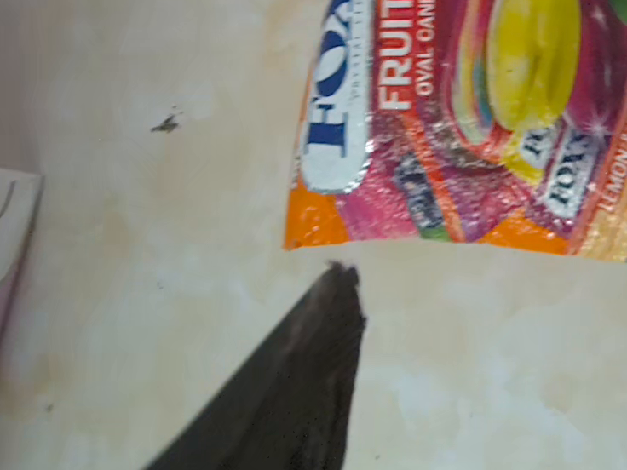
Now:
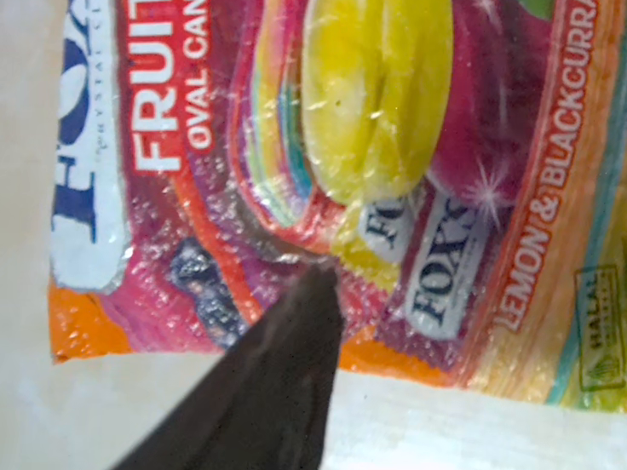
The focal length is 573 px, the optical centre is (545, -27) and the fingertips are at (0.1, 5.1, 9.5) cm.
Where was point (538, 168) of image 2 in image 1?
out of view
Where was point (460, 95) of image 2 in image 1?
[583, 69]
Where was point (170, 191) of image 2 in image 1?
[401, 122]
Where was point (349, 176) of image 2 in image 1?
[515, 114]
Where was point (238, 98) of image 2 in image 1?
[450, 66]
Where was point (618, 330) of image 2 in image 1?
out of view
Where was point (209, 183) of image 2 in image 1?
[427, 117]
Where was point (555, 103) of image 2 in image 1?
out of view
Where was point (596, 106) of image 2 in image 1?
out of view
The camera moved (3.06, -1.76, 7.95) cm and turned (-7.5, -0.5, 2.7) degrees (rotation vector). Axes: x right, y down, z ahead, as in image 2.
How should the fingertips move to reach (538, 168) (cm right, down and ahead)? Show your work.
Same point in image 1: out of view, so can't triangulate
Depth ≈ 10.5 cm
Right of the camera ≈ -0.1 cm
Down from the camera ≈ 3.3 cm
Offset = (right, down, depth) - fingertips = (-0.1, 3.3, 10.5) - (0.1, 5.1, 9.5) = (-0.2, -1.8, 1.0) cm
If I closed now, would that point be between the fingertips? no
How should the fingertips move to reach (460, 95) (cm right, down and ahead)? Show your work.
Same point in image 1: (583, 69)
Lens distortion: small
With the camera's turn undone = (583, 69) rotated by (7.5, 0.5, -2.7) degrees = (590, -9)
Parallax in x = 590 - 460 = 130 px
Pixels from centre = 590 - 545 = 45 px
Depth = (focal length · move right - pixels from centre · move ahead) / parallax = (573 · 3.06 - 45 · 7.95) / 130 = (1753.38 - 357.75) / 130 = 1395.63 / 130 = 10.7 cm
Right of the camera ≈ -1.6 cm
Down from the camera ≈ 2.1 cm
Offset = (right, down, depth) - fingertips = (-1.6, 2.1, 10.7) - (0.1, 5.1, 9.5) = (-1.7, -3.0, 1.2) cm
If I closed now, would that point be between the fingertips? no
